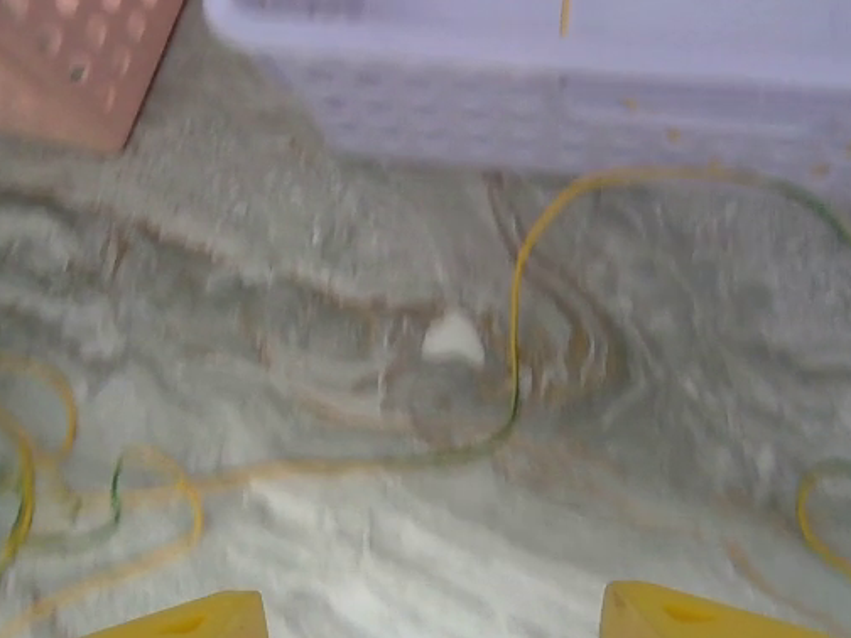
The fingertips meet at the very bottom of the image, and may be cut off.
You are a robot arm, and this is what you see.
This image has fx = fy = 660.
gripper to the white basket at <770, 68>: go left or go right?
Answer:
Right.
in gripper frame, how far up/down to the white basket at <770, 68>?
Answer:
Up 70 millimetres.
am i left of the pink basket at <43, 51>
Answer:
No.
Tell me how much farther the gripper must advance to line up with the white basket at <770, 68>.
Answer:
85 millimetres.
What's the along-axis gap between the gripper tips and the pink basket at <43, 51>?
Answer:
160 millimetres.
